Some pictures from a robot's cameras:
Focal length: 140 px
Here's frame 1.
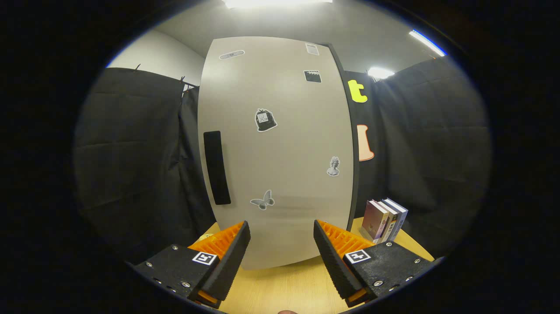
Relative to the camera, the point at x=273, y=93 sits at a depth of 24.8 centimetres.
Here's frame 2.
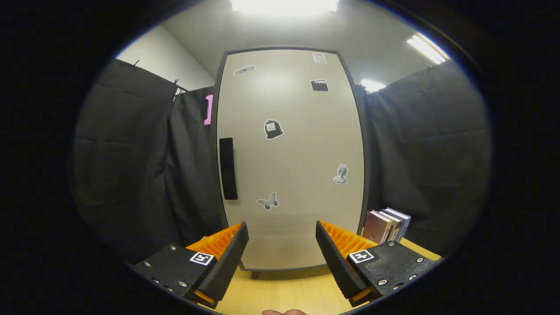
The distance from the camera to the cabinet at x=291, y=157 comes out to 31.4 centimetres.
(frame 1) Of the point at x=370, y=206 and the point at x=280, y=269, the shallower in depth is the point at x=280, y=269.
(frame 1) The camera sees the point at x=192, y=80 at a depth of 106.5 centimetres.
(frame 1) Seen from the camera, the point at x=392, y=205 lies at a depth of 45.0 centimetres.
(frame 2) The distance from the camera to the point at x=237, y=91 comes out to 30.9 centimetres.
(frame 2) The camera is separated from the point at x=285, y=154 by 31.3 centimetres.
